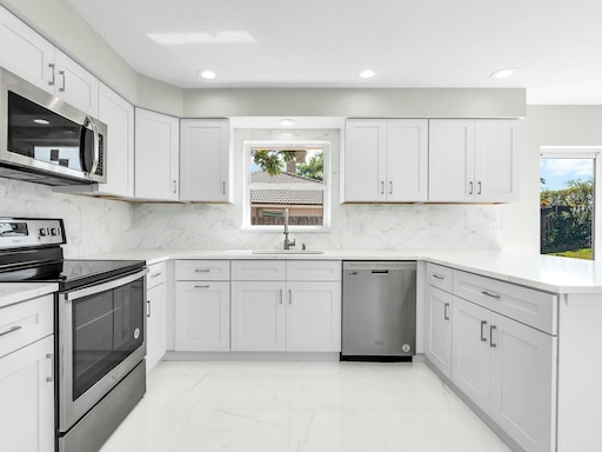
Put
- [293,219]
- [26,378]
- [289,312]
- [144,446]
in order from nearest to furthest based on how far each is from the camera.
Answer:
[26,378] → [144,446] → [289,312] → [293,219]

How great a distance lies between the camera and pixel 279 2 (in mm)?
2051

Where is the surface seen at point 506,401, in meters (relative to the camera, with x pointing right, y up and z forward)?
(1.04, -0.89, 1.90)

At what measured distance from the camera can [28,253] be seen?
2.05 m

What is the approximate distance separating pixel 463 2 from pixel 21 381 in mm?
2765

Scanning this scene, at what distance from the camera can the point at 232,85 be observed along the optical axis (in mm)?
3227

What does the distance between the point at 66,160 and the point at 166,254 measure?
1.20m

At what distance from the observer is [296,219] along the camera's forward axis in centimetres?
381

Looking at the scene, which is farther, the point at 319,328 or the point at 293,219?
the point at 293,219

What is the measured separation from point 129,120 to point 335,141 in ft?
6.33

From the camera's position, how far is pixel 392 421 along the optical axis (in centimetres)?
216

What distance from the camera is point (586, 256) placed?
3966mm

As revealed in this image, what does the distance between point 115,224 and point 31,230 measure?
45.3 inches

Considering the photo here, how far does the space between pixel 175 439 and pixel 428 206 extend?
9.76ft

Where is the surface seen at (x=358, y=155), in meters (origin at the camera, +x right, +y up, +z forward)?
(0.51, 0.64, 3.36)

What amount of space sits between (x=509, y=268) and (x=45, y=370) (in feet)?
7.65

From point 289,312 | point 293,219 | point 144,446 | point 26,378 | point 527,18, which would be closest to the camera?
point 26,378

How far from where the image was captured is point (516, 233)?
3775 mm

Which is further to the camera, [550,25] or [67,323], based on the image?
[550,25]

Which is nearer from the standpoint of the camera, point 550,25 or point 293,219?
point 550,25

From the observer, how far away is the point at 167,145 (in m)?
3.19

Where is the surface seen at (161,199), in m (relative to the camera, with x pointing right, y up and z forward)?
(-1.23, 0.23, 3.17)

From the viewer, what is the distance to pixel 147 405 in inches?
89.2
